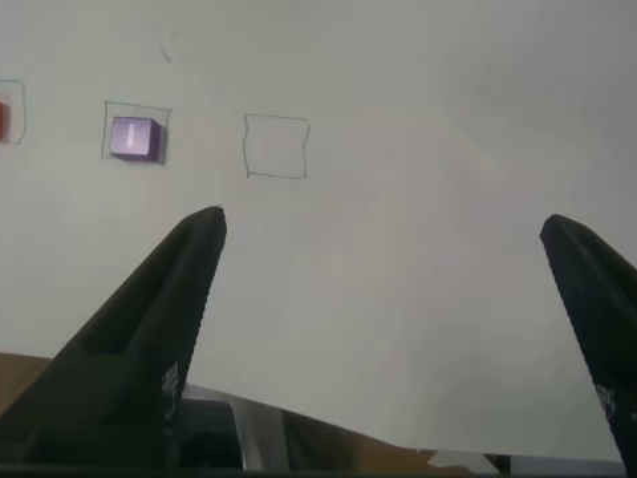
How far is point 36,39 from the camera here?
35.8cm

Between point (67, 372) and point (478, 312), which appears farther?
point (478, 312)

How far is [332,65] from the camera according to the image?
34.4cm

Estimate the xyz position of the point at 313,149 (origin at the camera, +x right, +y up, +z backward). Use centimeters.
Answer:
(-0.3, 7.0, -34.0)

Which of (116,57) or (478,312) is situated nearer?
(478,312)

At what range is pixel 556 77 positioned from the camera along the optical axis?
0.332 meters

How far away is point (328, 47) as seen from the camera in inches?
13.58

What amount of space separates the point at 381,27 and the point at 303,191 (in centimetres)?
14.7

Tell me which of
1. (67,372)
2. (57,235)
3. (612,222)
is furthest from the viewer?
(57,235)

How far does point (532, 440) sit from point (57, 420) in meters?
0.338

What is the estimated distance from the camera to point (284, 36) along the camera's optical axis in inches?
13.68

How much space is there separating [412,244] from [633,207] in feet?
0.584

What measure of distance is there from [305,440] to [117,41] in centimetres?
73.2

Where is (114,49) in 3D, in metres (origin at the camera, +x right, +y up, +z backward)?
(-0.161, 0.150, -0.354)

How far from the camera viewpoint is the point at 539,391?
31.5 cm

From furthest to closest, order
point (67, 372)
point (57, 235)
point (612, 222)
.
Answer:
1. point (57, 235)
2. point (612, 222)
3. point (67, 372)

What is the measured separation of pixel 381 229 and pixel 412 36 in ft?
0.516

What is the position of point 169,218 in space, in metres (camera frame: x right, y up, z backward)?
(-0.115, 0.016, -0.342)

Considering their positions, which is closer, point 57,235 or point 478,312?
point 478,312

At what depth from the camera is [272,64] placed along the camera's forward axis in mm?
346

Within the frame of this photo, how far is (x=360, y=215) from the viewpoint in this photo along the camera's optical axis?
1.096 feet

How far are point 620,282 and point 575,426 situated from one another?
0.288 m

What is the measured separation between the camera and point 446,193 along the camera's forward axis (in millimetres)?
331
